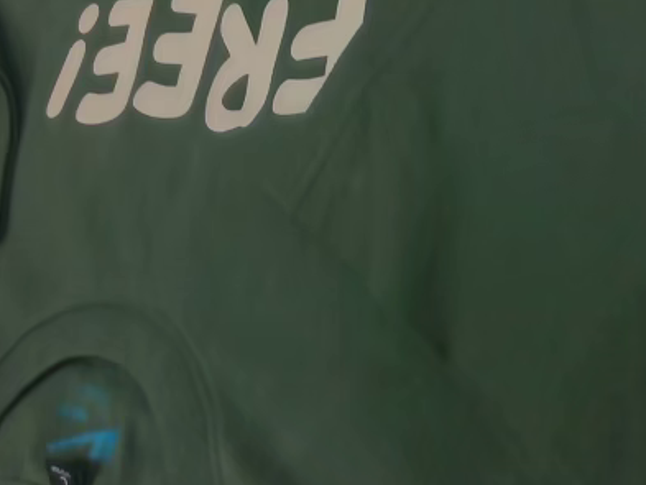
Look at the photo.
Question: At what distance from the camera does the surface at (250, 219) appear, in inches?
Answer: 13.0 in

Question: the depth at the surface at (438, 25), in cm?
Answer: 29.7 cm

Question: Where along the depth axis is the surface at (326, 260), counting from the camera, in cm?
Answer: 30.0 cm

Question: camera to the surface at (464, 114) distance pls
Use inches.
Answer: 11.0 in

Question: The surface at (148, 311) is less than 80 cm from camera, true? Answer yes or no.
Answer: yes

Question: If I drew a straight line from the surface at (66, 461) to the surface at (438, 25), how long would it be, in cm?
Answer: 19.7 cm

